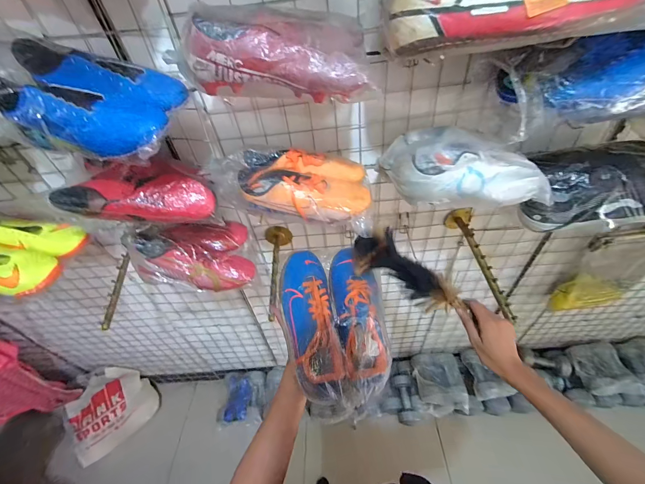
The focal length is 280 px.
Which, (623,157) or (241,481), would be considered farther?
(623,157)

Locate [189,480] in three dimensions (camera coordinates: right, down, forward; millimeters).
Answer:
(-608, 1091, 1284)

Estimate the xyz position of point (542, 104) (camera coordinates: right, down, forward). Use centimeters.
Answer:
(29.5, -18.5, 37.6)

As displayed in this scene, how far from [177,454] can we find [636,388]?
2037 millimetres

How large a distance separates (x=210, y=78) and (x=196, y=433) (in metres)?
1.59

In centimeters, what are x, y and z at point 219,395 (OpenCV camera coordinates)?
(-53.9, 79.8, 146.0)

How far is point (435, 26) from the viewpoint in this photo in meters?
0.33

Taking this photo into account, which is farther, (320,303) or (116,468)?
(116,468)

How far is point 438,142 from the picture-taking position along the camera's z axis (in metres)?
0.48

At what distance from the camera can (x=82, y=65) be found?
1.337 ft

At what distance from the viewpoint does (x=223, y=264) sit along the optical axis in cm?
62.9

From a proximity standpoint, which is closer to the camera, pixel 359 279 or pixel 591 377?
pixel 359 279

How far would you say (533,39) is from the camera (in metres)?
0.32

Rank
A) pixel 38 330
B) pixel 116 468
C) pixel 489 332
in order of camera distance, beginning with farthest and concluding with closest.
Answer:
1. pixel 116 468
2. pixel 38 330
3. pixel 489 332

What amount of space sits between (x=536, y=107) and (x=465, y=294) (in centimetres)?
72.8

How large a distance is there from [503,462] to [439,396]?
356 mm

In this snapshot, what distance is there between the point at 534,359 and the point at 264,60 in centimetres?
159.6

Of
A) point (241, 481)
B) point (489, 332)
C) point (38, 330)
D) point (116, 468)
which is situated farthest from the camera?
point (116, 468)

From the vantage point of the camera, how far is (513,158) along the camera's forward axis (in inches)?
18.81

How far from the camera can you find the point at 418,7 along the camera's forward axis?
33.3 centimetres

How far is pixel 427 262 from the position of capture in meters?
0.89

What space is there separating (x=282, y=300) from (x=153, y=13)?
0.52 metres

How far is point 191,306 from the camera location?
104.3 cm
